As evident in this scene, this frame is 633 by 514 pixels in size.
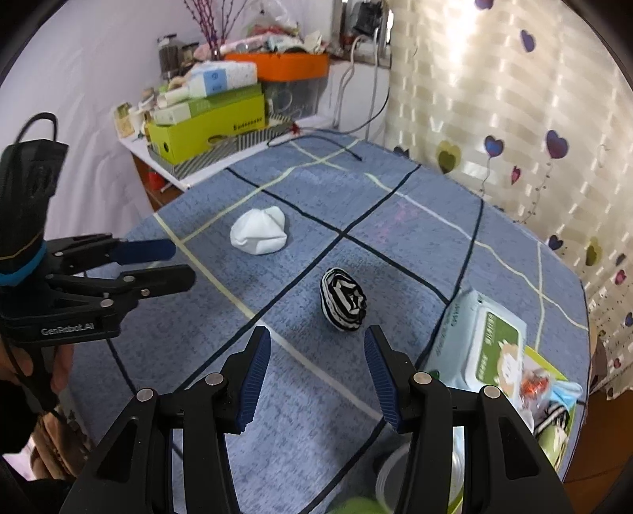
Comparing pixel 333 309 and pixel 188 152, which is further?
pixel 188 152

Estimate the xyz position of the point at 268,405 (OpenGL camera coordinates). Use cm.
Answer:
(-4.2, -12.4, -19.2)

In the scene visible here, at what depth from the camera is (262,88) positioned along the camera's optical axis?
491mm

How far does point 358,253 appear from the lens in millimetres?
302

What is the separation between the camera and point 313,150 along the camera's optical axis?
0.472 meters

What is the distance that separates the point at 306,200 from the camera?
1.195ft

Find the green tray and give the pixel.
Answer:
(554, 431)

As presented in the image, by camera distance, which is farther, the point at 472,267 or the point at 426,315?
the point at 472,267

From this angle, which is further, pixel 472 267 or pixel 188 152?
pixel 188 152

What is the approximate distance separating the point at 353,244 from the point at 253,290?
0.139 meters

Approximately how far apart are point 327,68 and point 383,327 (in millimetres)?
693

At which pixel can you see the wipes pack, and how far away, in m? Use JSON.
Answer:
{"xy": [481, 344], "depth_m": 0.165}

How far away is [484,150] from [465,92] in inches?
5.10

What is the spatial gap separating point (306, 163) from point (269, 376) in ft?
1.246

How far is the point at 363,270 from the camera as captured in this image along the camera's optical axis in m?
0.289

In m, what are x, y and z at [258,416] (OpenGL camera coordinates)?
(-0.051, -0.133, -0.185)

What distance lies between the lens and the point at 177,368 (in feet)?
0.668

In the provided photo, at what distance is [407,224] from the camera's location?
347mm

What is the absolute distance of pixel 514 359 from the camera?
15.4cm
